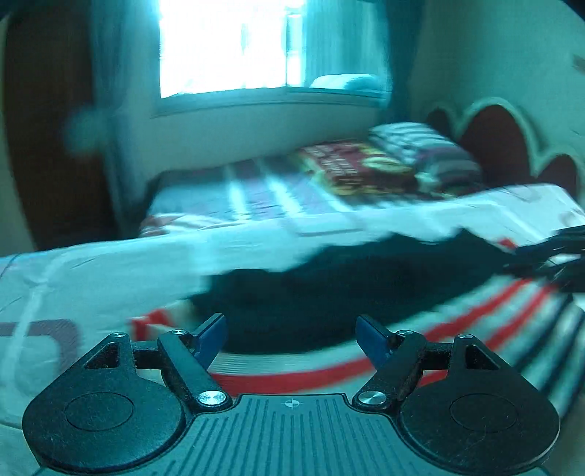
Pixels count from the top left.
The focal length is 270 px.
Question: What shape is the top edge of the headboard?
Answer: Scalloped, with rounded curves

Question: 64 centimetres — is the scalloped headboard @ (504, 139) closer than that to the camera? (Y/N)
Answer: N.

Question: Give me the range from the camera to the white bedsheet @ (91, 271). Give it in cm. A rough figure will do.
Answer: 29 centimetres.

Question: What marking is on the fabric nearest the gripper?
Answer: It has red, white and dark green stripes.

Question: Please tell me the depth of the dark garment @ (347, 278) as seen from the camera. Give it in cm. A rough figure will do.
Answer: 28 centimetres.

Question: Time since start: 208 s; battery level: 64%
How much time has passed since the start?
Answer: 208 s

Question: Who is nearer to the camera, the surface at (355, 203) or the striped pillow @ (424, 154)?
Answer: The surface at (355, 203).

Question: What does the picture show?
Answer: A black gripper is in front of a dark heap of fabric on a bed, with a bright window and cushions in the blurry background.

